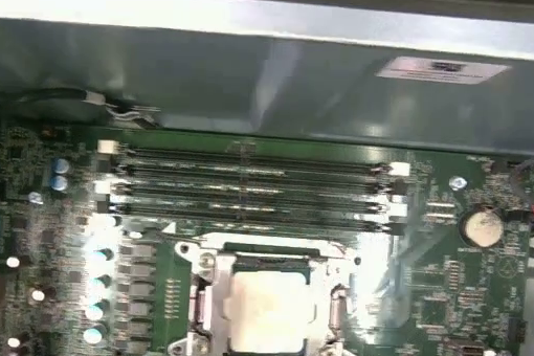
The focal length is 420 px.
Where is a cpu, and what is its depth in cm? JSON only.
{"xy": [267, 310], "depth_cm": 22.0}
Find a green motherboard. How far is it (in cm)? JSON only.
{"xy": [434, 314], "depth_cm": 23.0}
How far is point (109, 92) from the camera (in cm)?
17.8
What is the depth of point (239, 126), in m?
0.214
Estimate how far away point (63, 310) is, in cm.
22.8
